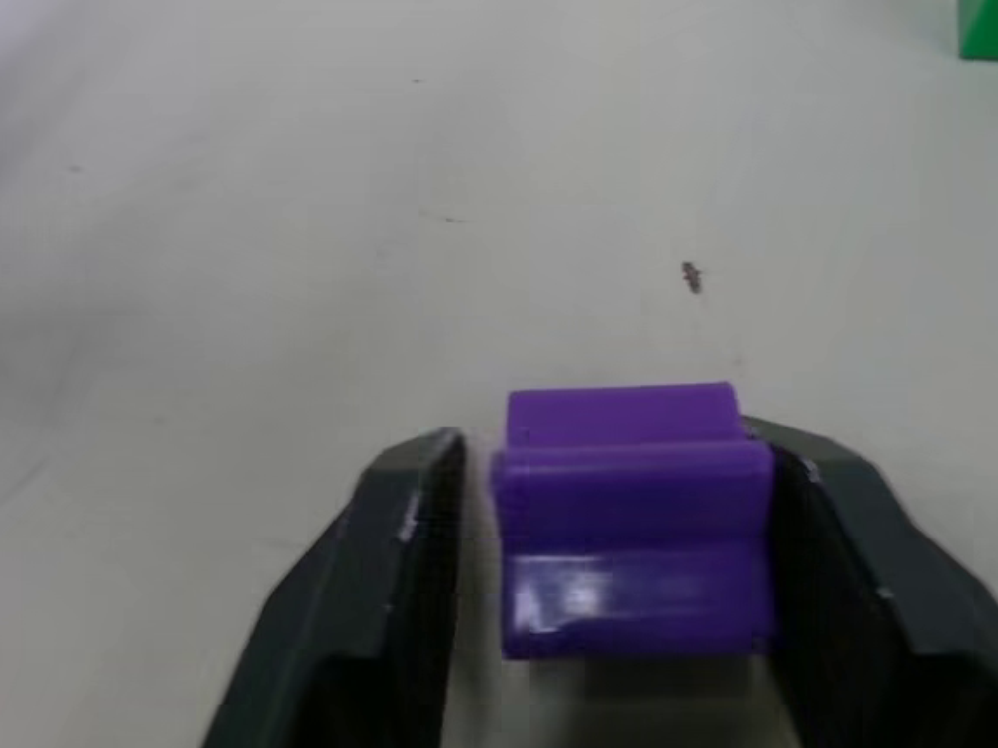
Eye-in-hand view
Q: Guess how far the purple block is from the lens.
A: 76 millimeters
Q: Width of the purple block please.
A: 31 millimeters
